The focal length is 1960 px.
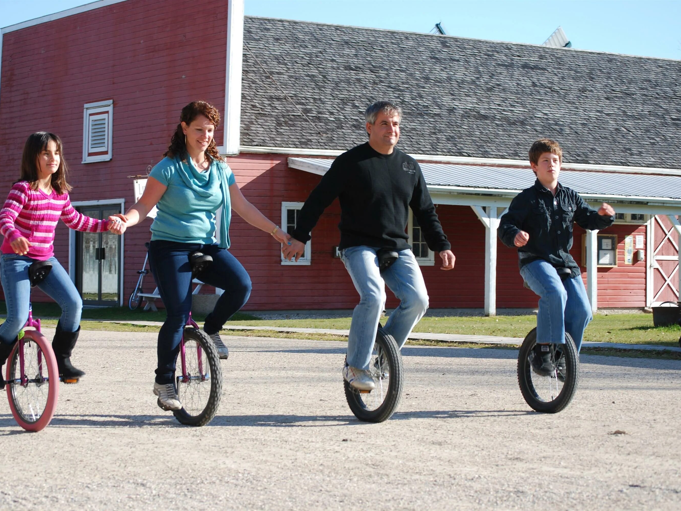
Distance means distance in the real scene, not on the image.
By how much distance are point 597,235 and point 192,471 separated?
41.0m

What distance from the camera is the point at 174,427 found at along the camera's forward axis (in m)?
11.8

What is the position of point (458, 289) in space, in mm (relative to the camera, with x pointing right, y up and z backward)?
(2814, -823, -46841)

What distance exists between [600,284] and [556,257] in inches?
1439

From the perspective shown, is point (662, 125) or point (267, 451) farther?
point (662, 125)

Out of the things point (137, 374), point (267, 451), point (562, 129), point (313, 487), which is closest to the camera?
point (313, 487)

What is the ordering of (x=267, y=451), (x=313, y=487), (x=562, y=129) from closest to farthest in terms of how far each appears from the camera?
(x=313, y=487) → (x=267, y=451) → (x=562, y=129)

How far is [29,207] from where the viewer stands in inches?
458

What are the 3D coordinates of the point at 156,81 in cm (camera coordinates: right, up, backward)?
(-422, 397, -4485)

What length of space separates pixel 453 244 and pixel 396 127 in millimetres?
33956

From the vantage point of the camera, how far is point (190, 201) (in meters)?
11.7

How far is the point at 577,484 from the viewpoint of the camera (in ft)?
27.6

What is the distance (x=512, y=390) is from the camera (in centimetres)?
1524

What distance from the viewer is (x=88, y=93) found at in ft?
156

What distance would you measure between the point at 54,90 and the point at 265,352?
91.1ft

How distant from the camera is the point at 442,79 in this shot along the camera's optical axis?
171ft

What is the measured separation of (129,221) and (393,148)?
191 centimetres

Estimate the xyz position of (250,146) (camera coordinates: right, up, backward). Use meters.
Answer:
(-1.94, 2.35, -42.35)

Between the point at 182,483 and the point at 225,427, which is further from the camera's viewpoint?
the point at 225,427

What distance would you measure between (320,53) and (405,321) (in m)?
38.6

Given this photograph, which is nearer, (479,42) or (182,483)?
(182,483)

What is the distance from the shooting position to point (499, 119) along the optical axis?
5043 centimetres

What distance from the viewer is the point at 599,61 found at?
5887 centimetres
